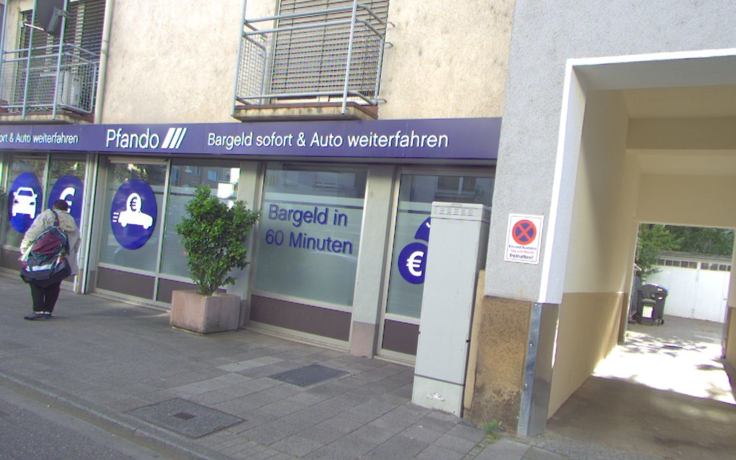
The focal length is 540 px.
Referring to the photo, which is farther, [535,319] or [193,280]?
[193,280]

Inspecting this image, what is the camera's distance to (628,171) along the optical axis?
1006 cm

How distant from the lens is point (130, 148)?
28.7 ft

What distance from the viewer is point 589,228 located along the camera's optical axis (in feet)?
20.6

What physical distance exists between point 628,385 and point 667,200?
7467mm

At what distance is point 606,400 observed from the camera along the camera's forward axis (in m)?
6.29

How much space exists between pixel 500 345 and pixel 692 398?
4168mm

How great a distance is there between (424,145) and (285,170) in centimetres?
350

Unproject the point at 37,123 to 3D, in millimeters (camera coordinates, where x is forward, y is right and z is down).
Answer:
(10042, -5995, -1828)

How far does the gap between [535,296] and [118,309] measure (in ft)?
22.5

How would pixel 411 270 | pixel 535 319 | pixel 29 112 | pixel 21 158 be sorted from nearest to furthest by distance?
pixel 535 319 → pixel 411 270 → pixel 29 112 → pixel 21 158

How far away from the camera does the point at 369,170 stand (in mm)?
7152

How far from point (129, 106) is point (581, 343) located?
821 cm

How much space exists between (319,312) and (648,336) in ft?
41.8

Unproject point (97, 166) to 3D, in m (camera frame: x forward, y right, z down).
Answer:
(9.80, -4.82, -1.07)

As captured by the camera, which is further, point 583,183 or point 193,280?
point 193,280

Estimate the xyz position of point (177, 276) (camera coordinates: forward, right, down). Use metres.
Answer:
(8.98, -3.18, 0.76)

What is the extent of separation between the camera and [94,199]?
32.1 ft

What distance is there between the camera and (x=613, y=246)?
886cm

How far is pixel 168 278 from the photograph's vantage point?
8.86m

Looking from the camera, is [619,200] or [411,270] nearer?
[411,270]

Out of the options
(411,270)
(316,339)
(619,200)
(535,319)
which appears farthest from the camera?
(619,200)

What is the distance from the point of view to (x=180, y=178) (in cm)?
1272
